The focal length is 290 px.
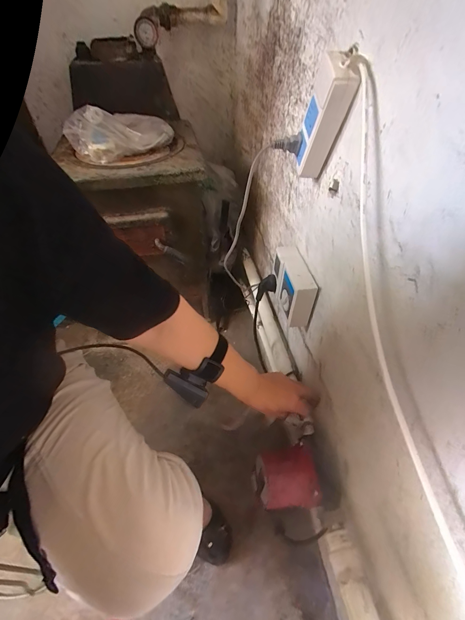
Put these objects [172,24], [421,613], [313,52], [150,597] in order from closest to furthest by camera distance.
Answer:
1. [150,597]
2. [421,613]
3. [313,52]
4. [172,24]

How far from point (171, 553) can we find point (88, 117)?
74.9cm

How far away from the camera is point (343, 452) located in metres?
0.42

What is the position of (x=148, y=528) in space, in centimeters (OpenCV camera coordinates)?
(-7.5, 19.5, 25.6)

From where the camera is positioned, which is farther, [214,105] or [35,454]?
[214,105]

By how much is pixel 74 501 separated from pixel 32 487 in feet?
0.20

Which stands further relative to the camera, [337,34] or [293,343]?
[293,343]

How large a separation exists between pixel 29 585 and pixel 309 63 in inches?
39.35

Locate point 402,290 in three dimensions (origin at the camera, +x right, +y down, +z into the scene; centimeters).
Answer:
(16.4, -1.9, 27.5)

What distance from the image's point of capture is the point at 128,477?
11.12 inches

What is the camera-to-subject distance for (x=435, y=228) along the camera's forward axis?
23.7 centimetres

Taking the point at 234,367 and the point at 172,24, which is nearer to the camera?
the point at 234,367

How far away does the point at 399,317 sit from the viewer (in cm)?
28.6

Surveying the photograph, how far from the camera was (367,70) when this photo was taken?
0.924 ft

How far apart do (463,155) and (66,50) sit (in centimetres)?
102.9

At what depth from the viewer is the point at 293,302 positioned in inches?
18.80

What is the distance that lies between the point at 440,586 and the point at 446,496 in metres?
0.10

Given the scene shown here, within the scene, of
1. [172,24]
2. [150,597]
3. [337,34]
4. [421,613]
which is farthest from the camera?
[172,24]

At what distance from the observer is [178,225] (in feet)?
2.28

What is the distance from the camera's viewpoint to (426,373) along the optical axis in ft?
0.86

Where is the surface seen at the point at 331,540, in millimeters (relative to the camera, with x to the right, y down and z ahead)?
(138, 319, 396)

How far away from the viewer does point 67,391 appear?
14.53 inches

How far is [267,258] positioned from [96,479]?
58.3 centimetres
